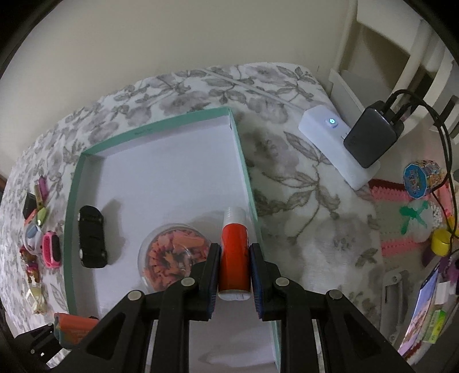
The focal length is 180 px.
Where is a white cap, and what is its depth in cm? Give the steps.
Pixel: (235, 216)
Opposite edges: (223, 216), (246, 216)
Span in the image = 246 - 223 = 23 px
True span ≈ 1.8 cm
Distance from the camera = focal length · true span / span in the image = 180 · 1.8 / 23 = 14.1 cm
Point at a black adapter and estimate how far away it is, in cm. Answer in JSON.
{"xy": [370, 140], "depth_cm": 12.6}
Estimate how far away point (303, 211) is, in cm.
17.1
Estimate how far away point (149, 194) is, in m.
0.18
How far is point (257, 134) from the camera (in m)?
0.21
